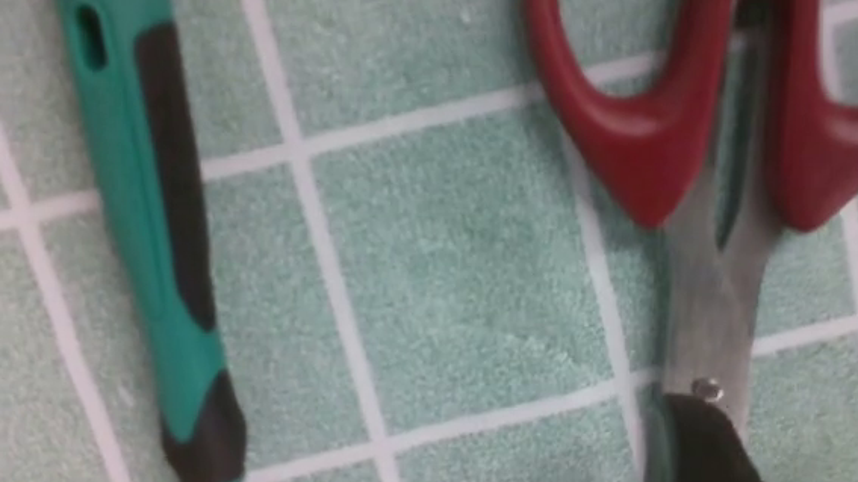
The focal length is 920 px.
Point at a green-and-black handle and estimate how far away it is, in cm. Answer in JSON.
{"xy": [152, 204], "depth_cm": 13.8}
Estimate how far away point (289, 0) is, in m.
0.144
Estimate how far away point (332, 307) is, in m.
0.156
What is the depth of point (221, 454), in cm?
15.0
